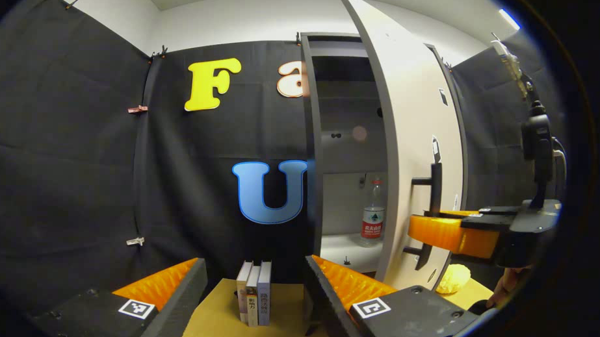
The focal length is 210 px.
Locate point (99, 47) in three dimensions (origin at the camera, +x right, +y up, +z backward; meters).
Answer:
(-0.823, 0.611, -0.416)

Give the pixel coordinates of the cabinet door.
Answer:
(411, 139)

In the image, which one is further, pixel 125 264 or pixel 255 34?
pixel 255 34

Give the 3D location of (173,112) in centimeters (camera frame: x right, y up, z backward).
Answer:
(-58.9, 30.6, -82.2)

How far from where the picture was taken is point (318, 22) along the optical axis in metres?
0.929

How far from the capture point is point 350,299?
0.284ft

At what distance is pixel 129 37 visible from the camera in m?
0.631

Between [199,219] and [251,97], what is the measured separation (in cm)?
68.5

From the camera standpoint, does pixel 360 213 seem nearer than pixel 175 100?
Yes

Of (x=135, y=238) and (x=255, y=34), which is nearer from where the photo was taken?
(x=135, y=238)

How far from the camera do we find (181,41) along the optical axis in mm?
845

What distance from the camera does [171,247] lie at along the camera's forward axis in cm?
81.8

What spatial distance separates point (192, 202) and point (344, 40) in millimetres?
914

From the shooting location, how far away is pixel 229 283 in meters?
0.799

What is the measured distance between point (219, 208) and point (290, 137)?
0.470 meters

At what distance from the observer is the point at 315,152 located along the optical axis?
0.418 meters

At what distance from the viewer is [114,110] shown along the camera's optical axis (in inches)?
23.83

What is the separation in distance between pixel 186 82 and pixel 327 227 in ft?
3.198
